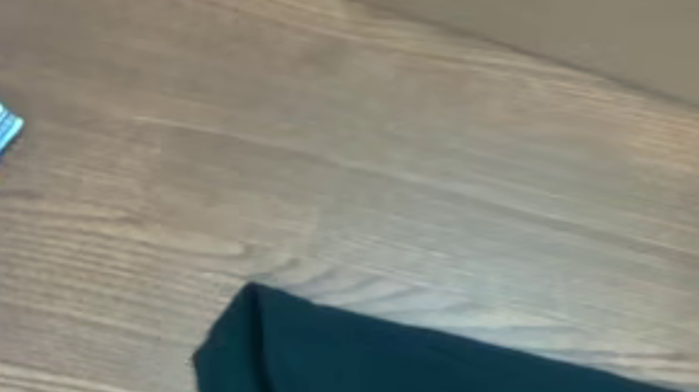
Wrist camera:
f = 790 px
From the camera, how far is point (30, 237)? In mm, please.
592 mm
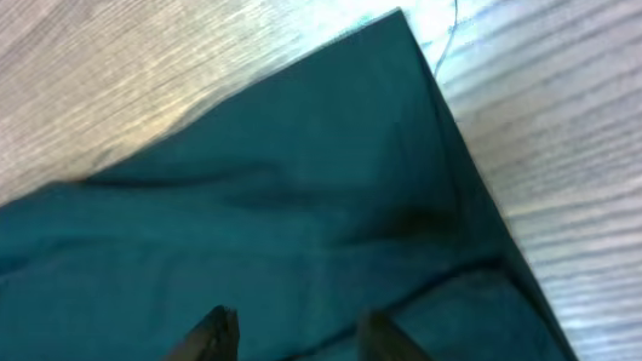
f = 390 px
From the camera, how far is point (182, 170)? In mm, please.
248 mm
